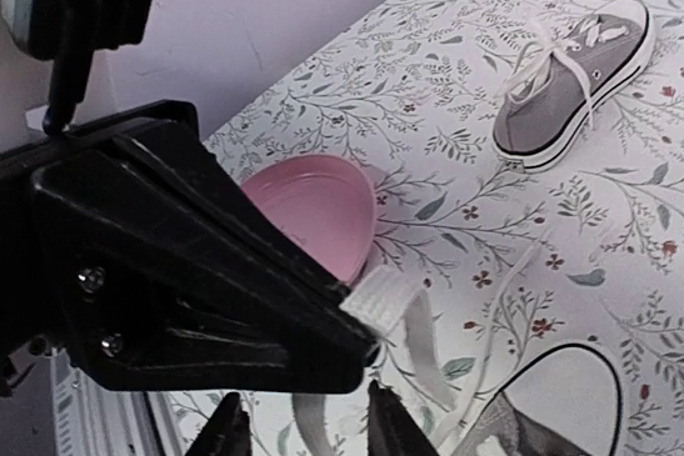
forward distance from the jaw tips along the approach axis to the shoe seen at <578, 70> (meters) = 0.24
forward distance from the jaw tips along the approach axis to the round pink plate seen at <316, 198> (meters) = 0.31
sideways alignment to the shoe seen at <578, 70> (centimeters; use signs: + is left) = -22
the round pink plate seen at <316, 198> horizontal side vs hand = right
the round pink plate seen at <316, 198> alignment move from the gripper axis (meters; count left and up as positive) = [-0.01, -0.10]
